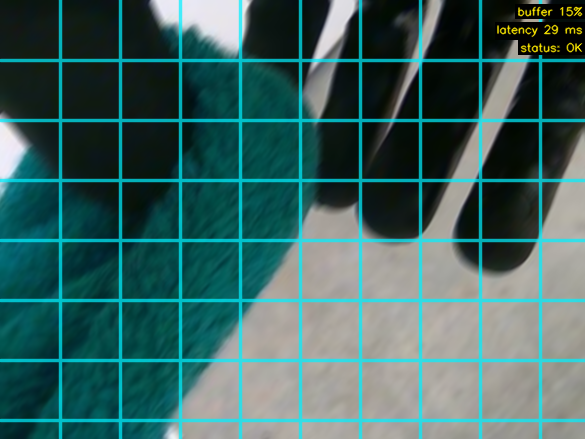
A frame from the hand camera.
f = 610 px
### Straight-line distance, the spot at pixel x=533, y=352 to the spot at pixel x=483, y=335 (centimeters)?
5.7 cm

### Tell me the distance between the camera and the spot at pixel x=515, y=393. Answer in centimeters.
61.7 cm

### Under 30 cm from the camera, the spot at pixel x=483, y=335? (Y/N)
N

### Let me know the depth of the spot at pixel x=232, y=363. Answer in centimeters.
82.4 cm

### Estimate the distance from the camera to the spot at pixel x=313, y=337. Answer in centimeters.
77.4 cm

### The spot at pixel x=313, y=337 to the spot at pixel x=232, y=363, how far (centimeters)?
12.9 cm

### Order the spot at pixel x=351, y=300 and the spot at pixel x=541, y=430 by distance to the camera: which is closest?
The spot at pixel x=541, y=430

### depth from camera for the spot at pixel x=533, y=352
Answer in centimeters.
62.5 cm

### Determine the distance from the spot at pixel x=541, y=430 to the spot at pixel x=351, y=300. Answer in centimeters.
27.2 cm

